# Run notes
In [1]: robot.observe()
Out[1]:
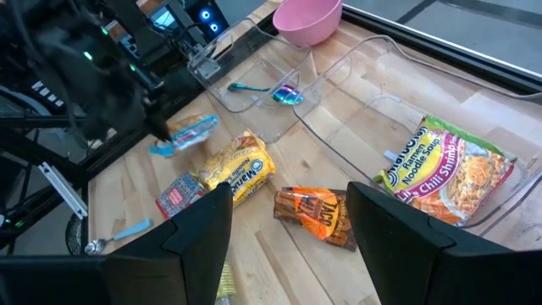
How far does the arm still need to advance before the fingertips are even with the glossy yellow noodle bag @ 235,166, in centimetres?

The glossy yellow noodle bag @ 235,166 is 31.8 centimeters ahead.

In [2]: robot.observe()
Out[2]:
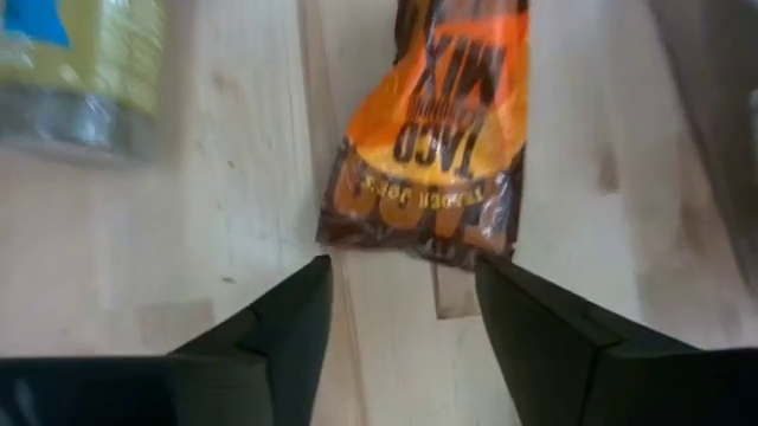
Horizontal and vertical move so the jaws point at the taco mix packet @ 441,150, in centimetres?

Approximately 1.4 centimeters to the right and 2.6 centimeters up.

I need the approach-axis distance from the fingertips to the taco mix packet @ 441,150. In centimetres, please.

I'd say 5.1 centimeters.

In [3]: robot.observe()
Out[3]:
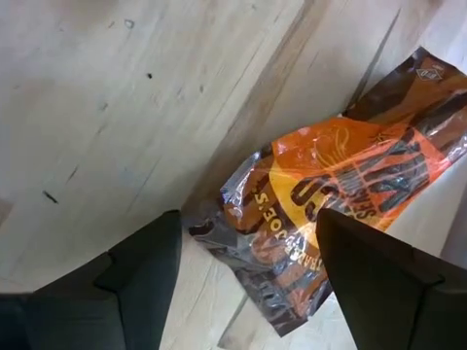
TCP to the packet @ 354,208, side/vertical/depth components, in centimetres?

Head 3.4 centimeters to the right, 0.7 centimeters up and 0.1 centimeters forward.

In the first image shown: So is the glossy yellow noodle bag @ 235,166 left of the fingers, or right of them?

Going by the photo, left.

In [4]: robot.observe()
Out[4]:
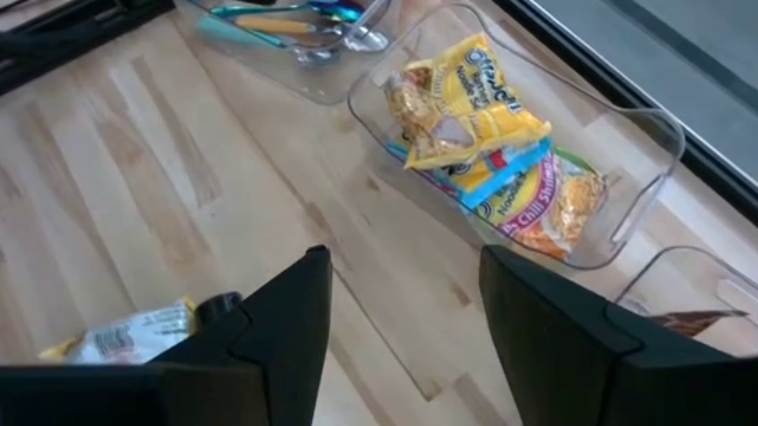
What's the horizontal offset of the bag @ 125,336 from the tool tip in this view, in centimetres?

21.7 centimeters to the left.

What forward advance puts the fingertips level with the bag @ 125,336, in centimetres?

Around 21.3 centimeters to go.

